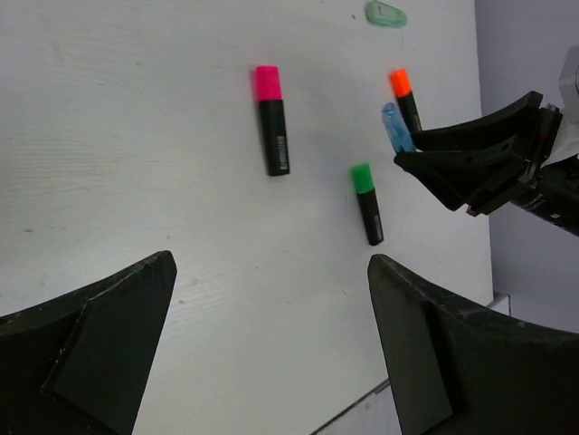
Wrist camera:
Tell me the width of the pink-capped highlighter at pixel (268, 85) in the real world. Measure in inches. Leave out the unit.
0.9
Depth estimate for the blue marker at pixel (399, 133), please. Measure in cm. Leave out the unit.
35.6
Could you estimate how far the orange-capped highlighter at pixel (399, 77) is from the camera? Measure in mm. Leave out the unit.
485
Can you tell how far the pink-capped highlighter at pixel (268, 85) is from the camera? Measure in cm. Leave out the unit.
33.7
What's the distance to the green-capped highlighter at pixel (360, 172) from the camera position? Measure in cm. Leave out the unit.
43.0
